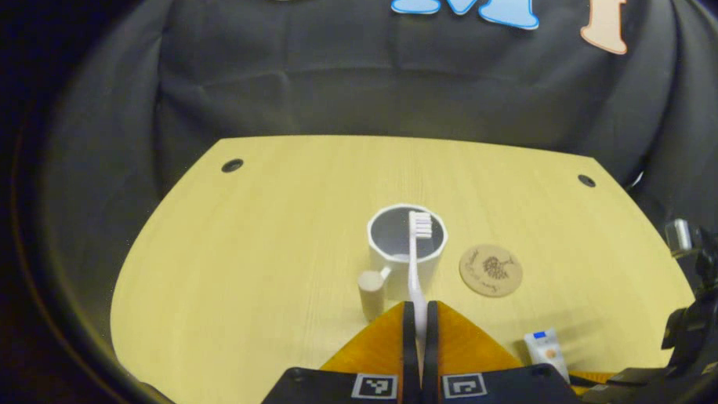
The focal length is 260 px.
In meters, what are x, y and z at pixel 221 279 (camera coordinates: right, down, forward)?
(-0.232, 0.139, 0.348)

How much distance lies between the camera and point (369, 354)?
0.281 feet

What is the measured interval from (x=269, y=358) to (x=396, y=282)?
0.207 m

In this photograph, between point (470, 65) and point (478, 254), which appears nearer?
point (478, 254)

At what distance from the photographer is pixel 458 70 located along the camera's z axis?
0.570 m

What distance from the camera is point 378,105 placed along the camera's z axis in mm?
679

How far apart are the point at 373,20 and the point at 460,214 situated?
0.629 meters

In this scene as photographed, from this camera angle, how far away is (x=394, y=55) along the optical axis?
1.904 feet

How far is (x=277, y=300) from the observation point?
0.321 m

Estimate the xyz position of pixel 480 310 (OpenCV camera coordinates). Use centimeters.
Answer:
(15.7, 17.0, 28.1)

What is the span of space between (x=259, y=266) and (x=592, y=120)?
1.030 metres

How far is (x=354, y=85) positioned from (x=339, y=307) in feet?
2.090

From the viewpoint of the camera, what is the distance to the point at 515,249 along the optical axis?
35.5 centimetres

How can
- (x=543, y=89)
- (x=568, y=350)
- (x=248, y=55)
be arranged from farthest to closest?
1. (x=248, y=55)
2. (x=543, y=89)
3. (x=568, y=350)

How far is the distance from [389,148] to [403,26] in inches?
15.99

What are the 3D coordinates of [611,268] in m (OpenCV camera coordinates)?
(0.461, 0.151, 0.273)

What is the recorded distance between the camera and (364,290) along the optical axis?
215mm

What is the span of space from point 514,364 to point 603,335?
0.363 metres

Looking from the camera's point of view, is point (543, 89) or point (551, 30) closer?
point (551, 30)

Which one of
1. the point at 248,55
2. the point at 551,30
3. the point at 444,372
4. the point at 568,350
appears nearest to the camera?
the point at 444,372

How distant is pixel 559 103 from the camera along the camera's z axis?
1.723ft

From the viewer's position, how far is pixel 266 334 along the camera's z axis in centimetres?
27.7

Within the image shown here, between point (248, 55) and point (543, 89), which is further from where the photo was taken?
point (248, 55)
